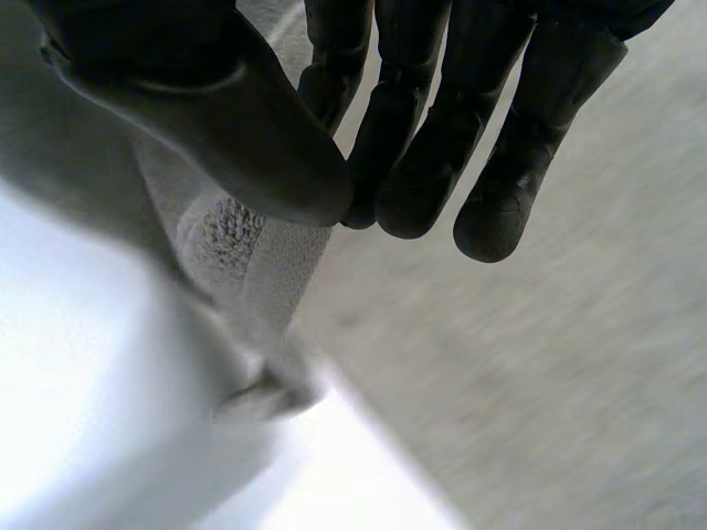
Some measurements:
Depth to pixel [581, 413], please. Measure in centimetres. Answer in a sentence.
Pixel [581, 413] has a depth from the camera of 52.9 cm.

Which would the camera see as farther away: pixel [376, 272] or pixel [566, 248]? Answer in a sentence.
Of pixel [376, 272] and pixel [566, 248], the more remote from the camera is pixel [376, 272].

What distance separates pixel [574, 402] from pixel [685, 296], in centimetres? Answer in a sentence.
distance from pixel [574, 402] to pixel [685, 296] is roughly 17.5 cm

